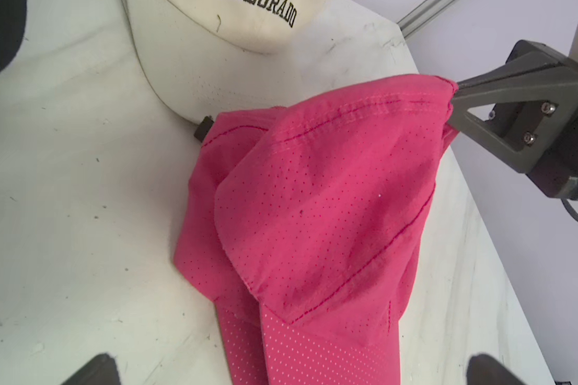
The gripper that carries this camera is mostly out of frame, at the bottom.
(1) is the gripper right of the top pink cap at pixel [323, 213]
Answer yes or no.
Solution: No.
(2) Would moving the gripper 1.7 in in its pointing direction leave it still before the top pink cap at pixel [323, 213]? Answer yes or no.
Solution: Yes.
